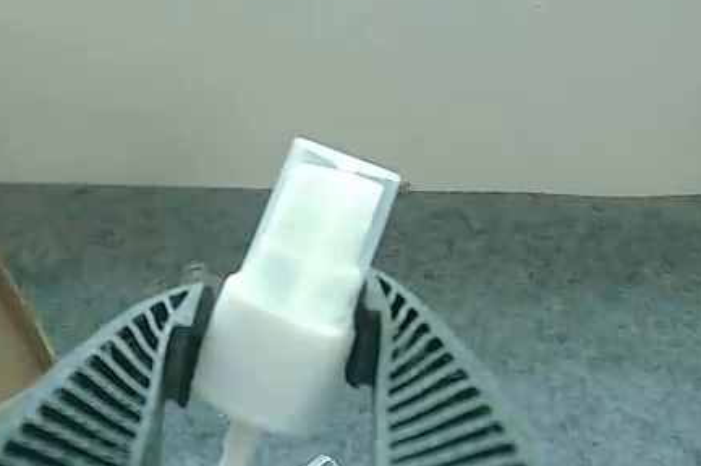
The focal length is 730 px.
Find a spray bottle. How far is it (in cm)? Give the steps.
Position in the image: (280, 329)
Edge pixels: (209, 328), (342, 370)
Apparent span = sqrt((342 - 209)^2 + (370 - 328)^2) = 139 px
Physical span ≈ 2.2 cm
Depth = focal length * physical span / apparent span = 730 * 2.2 / 139 = 11.6 cm
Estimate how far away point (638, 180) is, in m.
0.527
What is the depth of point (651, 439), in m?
0.384
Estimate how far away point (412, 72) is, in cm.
49.9
